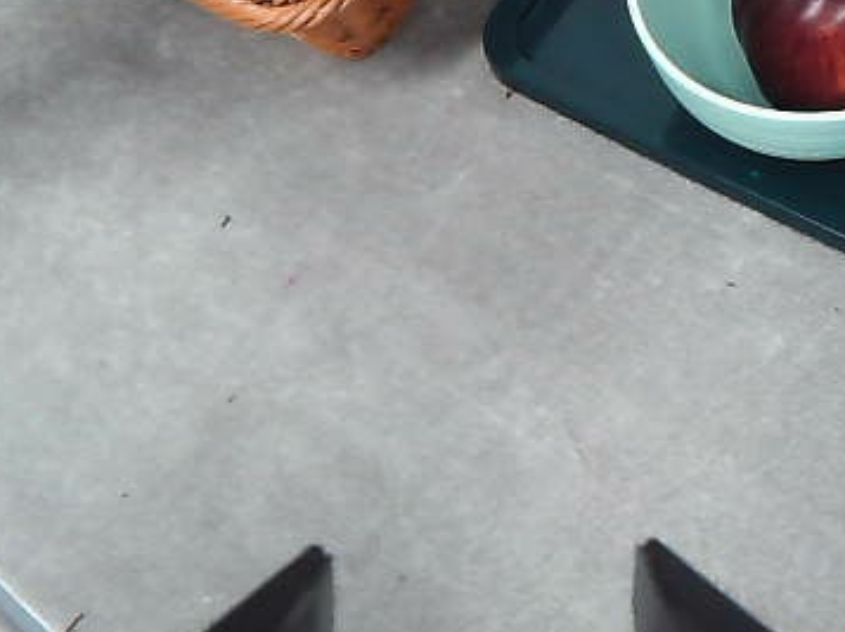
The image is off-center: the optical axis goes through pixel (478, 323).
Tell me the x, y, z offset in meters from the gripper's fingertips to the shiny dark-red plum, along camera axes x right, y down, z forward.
(0.104, -0.125, 0.194)
